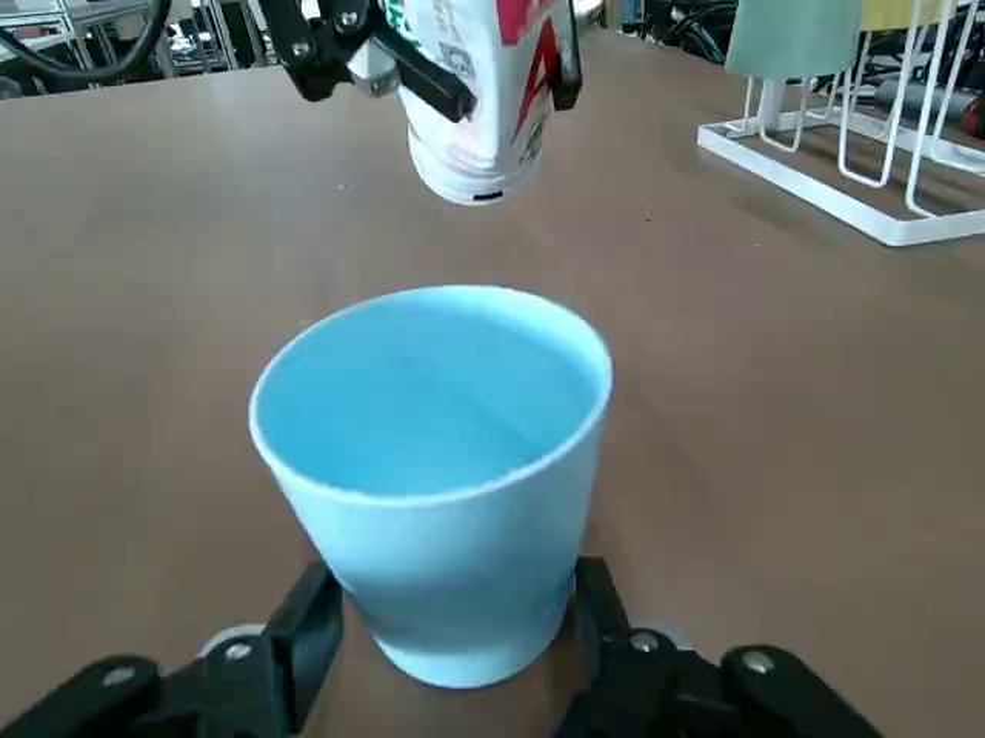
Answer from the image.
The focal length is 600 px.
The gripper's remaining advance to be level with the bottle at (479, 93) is 4.2 centimetres.
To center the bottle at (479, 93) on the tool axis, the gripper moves 0.4 centimetres to the right and 13.6 centimetres up.
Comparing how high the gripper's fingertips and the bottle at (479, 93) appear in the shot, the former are lower.
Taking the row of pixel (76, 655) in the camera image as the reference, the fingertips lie above it.
